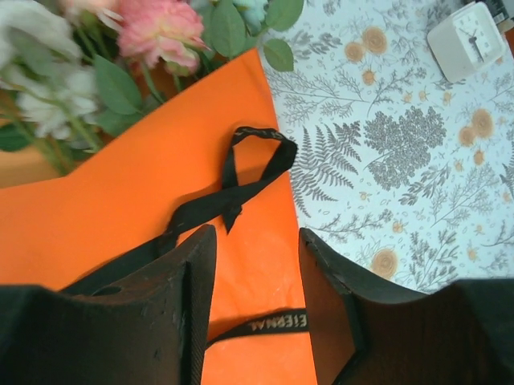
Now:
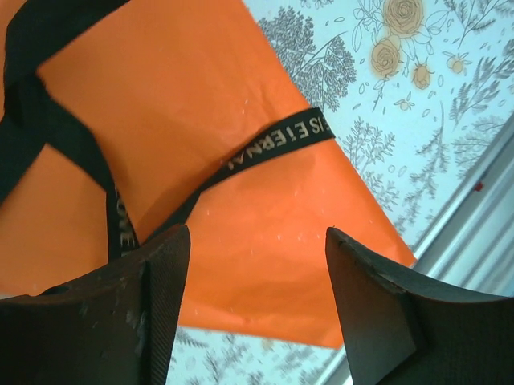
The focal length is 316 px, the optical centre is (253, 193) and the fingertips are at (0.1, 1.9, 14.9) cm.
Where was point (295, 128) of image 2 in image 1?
[300, 318]
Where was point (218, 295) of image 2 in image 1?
out of view
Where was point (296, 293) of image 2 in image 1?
out of view
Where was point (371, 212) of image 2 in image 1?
out of view
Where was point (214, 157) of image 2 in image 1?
[244, 314]
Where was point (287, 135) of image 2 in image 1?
[294, 321]
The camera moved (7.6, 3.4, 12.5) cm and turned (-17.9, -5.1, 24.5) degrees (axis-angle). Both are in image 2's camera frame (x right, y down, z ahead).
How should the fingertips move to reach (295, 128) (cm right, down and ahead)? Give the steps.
Match in image 1: (300, 318)
Lens distortion: small
Corrected for the turn = (300, 318) rotated by (17.9, 5.1, -24.5) degrees = (351, 183)
Disparity in x = 351 - 295 = 56 px
Pixels from centre = 351 - 253 = 98 px
Depth = (focal length * move right - pixels from centre * move ahead) / disparity = (316 * 7.6 - 98 * 12.5) / 56 = (2401.6 - 1225) / 56 = 1176.6 / 56 = 21.0 cm
Right of the camera = (x - centre x) * depth / focal length = (295 - 253) * 21.0 / 316 = 2.8 cm
Down from the camera = (y - centre y) * depth / focal length = (128 - 193) * 21.0 / 316 = -4.3 cm
Offset = (right, down, depth) - fingertips = (2.8, -4.3, 21.0) - (0.1, 1.9, 14.9) = (2.7, -6.2, 6.1) cm
If I closed now, would that point be between the fingertips? no
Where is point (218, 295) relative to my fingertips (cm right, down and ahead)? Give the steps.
Match in image 1: out of view, so can't triangulate
Estimated depth ~ 22.1 cm
Right of the camera = (x - centre x) * depth / focal length = (218 - 253) * 22.1 / 316 = -2.4 cm
Down from the camera = (y - centre y) * depth / focal length = (295 - 193) * 22.1 / 316 = 7.1 cm
Offset = (right, down, depth) - fingertips = (-2.4, 7.1, 22.1) - (0.1, 1.9, 14.9) = (-2.5, 5.2, 7.2) cm
If I closed now, would that point be between the fingertips? no
